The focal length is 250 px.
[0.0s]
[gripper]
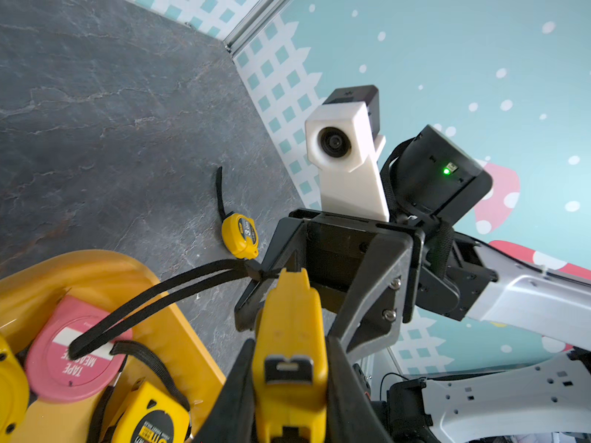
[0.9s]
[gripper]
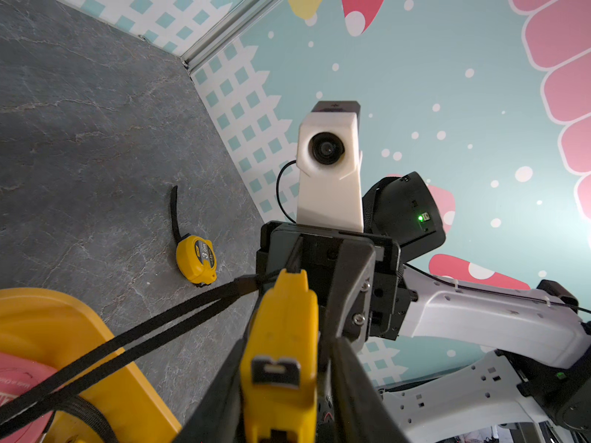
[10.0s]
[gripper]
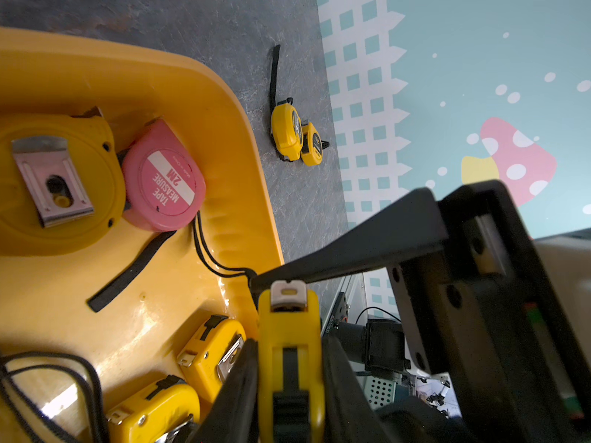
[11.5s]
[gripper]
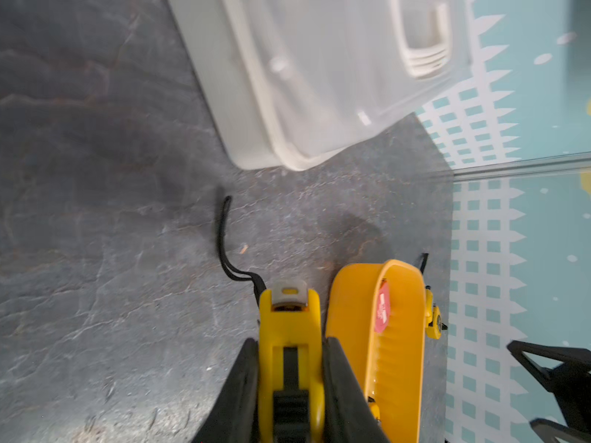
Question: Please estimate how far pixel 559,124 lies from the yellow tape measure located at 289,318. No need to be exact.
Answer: 0.79 m

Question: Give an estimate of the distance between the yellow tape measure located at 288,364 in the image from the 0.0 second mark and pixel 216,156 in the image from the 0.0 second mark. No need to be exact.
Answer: 0.39 m

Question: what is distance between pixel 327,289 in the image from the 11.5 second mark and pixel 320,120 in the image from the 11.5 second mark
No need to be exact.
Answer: 0.21 m

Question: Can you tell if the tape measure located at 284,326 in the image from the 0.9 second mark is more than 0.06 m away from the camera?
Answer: yes

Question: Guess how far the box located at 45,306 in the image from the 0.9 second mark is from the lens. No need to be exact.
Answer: 0.16 m

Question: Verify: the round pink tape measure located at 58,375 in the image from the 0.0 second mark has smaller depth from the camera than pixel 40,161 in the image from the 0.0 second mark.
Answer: yes

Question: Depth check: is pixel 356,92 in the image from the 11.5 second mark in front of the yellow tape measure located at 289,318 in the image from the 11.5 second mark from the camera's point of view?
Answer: no

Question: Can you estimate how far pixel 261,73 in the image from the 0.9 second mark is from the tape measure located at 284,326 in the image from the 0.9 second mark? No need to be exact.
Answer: 0.65 m

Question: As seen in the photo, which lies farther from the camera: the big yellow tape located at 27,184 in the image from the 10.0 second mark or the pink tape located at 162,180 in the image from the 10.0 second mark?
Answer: the pink tape

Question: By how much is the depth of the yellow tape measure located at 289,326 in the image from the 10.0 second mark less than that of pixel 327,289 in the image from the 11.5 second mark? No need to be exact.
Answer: 0.21 m

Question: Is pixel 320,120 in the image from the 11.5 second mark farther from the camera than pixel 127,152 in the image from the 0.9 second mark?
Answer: no

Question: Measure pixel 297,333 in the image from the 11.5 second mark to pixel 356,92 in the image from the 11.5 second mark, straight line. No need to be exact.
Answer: 0.10 m

